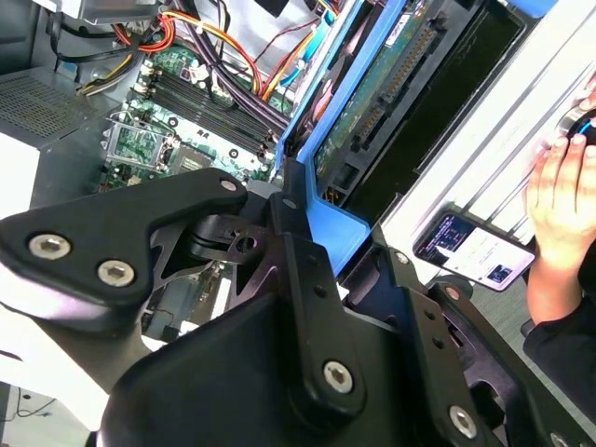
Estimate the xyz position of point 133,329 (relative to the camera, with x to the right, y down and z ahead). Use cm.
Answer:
(-3.1, 2.0, 6.9)

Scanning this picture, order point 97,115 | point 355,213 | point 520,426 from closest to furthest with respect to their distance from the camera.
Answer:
1. point 520,426
2. point 355,213
3. point 97,115

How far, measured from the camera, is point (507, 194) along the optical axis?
470 mm

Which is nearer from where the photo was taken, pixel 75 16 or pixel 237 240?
pixel 237 240

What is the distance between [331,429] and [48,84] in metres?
0.434

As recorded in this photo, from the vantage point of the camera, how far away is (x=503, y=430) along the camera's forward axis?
3.40 inches

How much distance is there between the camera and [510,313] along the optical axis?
1.615 metres

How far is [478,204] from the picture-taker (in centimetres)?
47.8

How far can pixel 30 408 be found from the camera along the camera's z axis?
1877 millimetres

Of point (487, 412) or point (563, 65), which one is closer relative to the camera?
point (487, 412)

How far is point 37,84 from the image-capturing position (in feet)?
1.168

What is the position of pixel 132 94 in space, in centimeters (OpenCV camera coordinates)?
(-17.7, -13.7, 39.5)

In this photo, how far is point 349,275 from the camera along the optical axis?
0.437 ft

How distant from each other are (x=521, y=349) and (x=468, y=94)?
201.9 cm

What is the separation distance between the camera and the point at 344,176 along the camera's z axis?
13.4cm

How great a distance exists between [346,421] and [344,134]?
0.326 ft

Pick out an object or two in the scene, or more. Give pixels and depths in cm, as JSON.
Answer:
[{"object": "phone", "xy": [475, 246], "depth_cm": 49.5}, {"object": "disk", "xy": [391, 93], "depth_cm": 12.2}]

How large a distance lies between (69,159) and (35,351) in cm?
33.3
